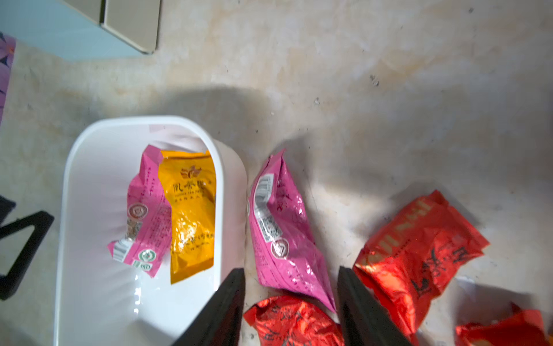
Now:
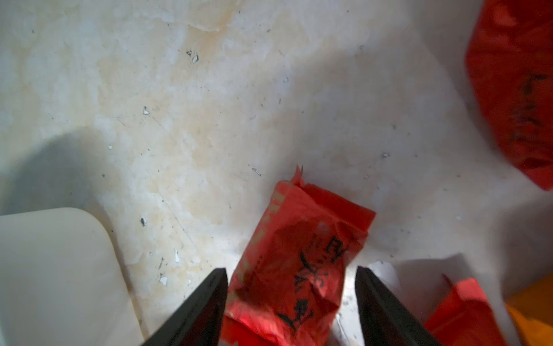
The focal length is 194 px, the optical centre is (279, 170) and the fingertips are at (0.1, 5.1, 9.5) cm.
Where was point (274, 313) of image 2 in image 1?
[409, 278]
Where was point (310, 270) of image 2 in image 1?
[434, 262]
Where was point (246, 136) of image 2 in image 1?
[395, 153]
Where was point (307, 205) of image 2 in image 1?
[449, 219]
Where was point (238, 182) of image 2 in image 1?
[375, 182]
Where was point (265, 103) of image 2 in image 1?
[420, 137]
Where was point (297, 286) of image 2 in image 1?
[423, 269]
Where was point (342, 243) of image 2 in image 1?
[466, 253]
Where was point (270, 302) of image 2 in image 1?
[408, 272]
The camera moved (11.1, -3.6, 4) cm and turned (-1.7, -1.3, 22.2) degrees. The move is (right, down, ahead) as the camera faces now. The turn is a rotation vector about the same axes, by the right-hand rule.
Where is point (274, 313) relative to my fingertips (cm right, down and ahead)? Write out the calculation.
Same point in image 1: (409, 278)
Lens distortion: small
Without the rotation = (409, 278) rotated by (1.7, 1.3, -22.2) degrees = (444, 215)
Disparity in x = 444 - 274 = 170 px
Pixels from centre = 444 - 279 = 165 px
Depth = (focal length · move right - pixels from centre · move ahead) / disparity = (194 · 11.1 - 165 · 4) / 170 = (2153.4 - 660) / 170 = 1493.4 / 170 = 8.8 cm
Right of the camera ≈ -0.2 cm
Down from the camera ≈ 6.0 cm
Offset = (right, down, depth) - fingertips = (-0.2, 6.0, 8.8) - (0.1, 5.1, 9.5) = (-0.3, 0.9, -0.7) cm
Between the fingers? yes
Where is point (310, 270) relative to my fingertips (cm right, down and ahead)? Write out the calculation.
Same point in image 1: (434, 262)
Lens distortion: small
Without the rotation = (434, 262) rotated by (1.7, 1.3, -22.2) degrees = (463, 190)
Disparity in x = 463 - 310 = 153 px
Pixels from centre = 463 - 279 = 184 px
Depth = (focal length · move right - pixels from centre · move ahead) / disparity = (194 · 11.1 - 184 · 4) / 153 = (2153.4 - 736) / 153 = 1417.4 / 153 = 9.3 cm
Right of the camera ≈ 1.5 cm
Down from the camera ≈ 4.4 cm
Offset = (right, down, depth) - fingertips = (1.5, 4.4, 9.3) - (0.1, 5.1, 9.5) = (1.4, -0.7, -0.2) cm
Between the fingers? yes
